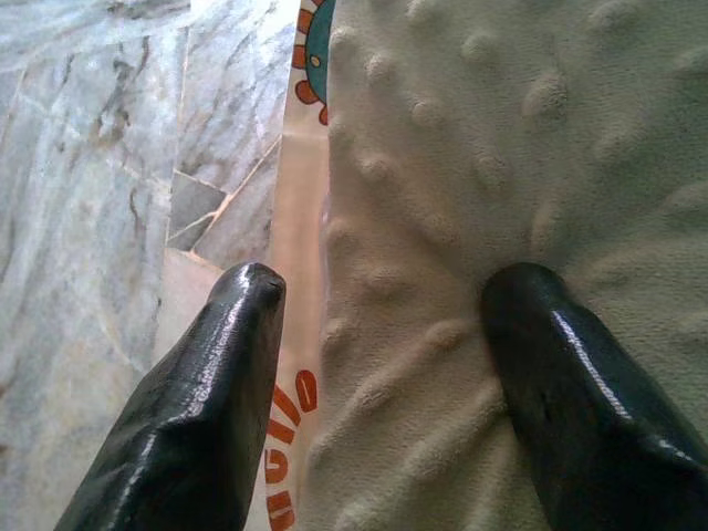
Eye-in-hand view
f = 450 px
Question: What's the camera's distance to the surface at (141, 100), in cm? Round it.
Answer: Roughly 76cm.

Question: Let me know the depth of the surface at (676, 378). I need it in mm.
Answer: I'd estimate 82mm.

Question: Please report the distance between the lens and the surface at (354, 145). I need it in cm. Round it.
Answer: Estimated at 11cm.

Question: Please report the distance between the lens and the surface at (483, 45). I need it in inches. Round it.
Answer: About 4in.

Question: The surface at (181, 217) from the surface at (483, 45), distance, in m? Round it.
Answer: That's roughly 0.60m.

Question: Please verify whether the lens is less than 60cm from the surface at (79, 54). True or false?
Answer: False

